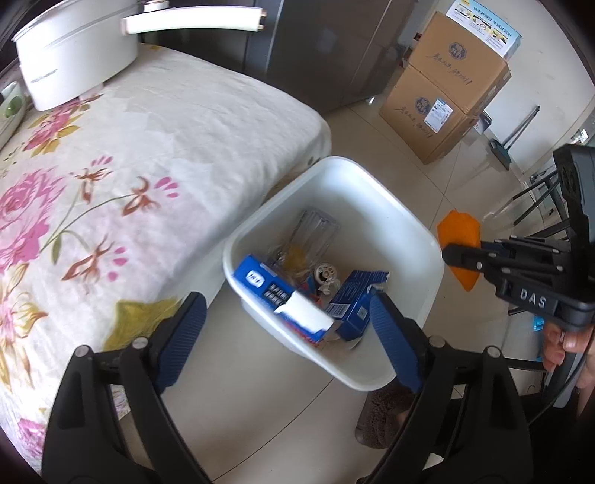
(1) Estimate depth: the white bin at pixel (409, 223).
1. 13.6 cm 2. 6.6 cm 3. 28.1 cm 4. 3.2 cm
Solution: 3. 28.1 cm
(2) Estimate depth: the floral cloth at pixel (130, 168).
1. 29.8 cm 2. 8.6 cm 3. 16.0 cm
Solution: 3. 16.0 cm
(3) Estimate depth: the peel at pixel (459, 231).
1. 8.9 cm 2. 14.8 cm
Solution: 2. 14.8 cm
